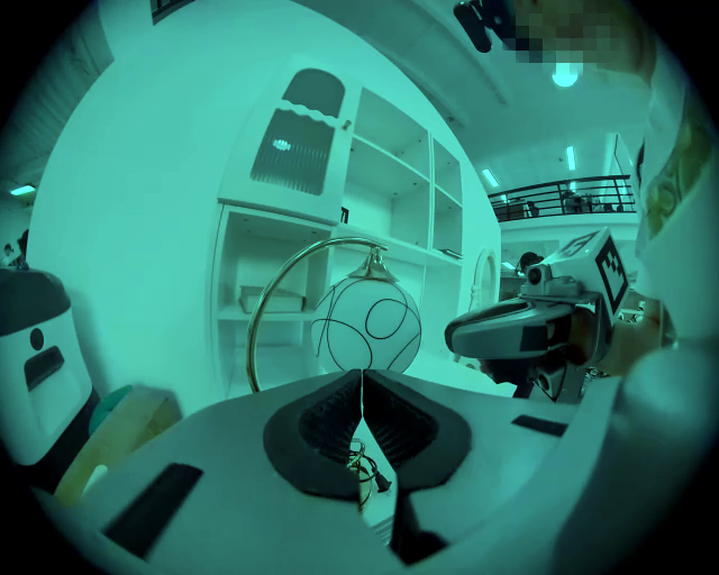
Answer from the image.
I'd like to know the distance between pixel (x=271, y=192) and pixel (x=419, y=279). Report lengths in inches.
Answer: 34.6
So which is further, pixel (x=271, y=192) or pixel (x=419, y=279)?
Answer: pixel (x=419, y=279)
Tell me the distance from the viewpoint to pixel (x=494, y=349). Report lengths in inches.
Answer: 3.6
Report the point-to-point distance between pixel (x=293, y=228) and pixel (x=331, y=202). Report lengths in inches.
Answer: 5.0
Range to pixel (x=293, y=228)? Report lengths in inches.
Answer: 17.3
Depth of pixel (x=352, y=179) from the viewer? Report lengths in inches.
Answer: 27.1
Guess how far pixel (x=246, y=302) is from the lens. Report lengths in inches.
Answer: 13.9
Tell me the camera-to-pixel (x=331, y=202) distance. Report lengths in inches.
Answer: 16.4
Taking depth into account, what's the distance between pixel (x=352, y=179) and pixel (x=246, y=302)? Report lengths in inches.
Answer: 26.2
